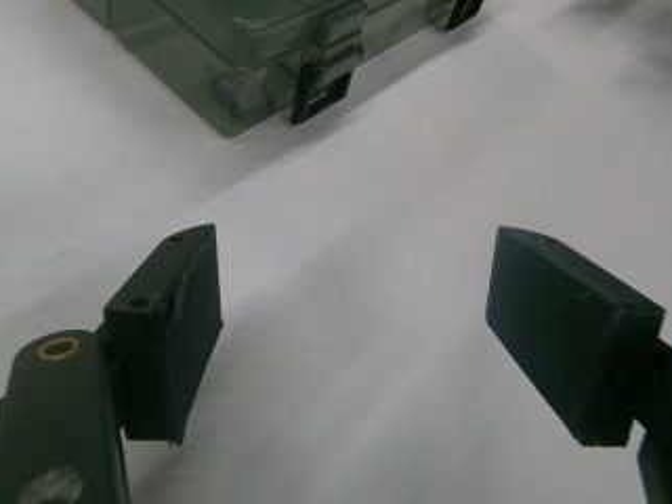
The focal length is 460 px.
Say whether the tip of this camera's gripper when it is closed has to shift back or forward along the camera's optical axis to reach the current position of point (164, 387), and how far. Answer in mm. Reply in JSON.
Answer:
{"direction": "back", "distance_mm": 45}

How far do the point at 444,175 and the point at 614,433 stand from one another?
0.125 metres

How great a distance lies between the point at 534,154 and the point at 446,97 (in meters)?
0.047

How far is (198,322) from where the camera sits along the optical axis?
81 mm

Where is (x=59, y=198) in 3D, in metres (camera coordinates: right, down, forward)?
(-0.080, -0.016, 0.127)

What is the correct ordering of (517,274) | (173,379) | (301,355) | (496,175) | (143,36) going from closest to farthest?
(173,379), (517,274), (301,355), (143,36), (496,175)

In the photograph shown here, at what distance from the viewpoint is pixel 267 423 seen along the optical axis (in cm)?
11.6

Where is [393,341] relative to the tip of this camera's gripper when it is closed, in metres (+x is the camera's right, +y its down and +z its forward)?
(0.014, 0.025, 0.027)

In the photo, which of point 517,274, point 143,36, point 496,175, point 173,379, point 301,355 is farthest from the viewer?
point 496,175

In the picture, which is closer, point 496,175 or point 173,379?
point 173,379

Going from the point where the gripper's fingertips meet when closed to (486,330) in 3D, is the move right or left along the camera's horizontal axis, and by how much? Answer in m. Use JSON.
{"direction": "right", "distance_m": 0.046}

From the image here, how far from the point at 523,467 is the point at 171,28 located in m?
0.167

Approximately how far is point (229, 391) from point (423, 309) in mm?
66

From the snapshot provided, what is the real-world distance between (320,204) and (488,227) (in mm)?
67

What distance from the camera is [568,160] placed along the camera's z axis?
0.705 ft

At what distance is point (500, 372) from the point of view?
0.146 metres

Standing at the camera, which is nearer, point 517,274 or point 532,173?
point 517,274

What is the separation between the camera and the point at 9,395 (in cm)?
5.4

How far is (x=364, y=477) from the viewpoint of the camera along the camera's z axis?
117 millimetres

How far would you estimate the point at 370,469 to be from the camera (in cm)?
11.8

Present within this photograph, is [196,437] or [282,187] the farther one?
[282,187]

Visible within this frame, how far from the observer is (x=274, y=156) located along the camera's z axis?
0.160m

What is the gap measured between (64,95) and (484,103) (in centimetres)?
17.5

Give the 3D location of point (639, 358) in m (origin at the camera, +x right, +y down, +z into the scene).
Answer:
(0.045, 0.016, 0.069)

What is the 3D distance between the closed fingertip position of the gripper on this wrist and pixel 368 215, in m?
0.052

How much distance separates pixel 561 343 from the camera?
7.9cm

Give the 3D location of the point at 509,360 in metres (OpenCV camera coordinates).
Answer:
(0.055, 0.035, 0.150)
